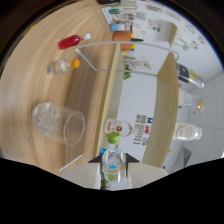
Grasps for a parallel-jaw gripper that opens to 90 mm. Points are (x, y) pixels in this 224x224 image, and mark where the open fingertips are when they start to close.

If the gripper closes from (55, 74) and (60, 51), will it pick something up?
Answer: No

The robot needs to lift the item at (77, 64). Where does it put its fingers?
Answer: [[60, 76], [74, 56]]

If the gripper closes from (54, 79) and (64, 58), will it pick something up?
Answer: Yes

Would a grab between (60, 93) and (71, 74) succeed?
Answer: No

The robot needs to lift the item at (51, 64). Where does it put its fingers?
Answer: [[54, 81], [62, 53]]

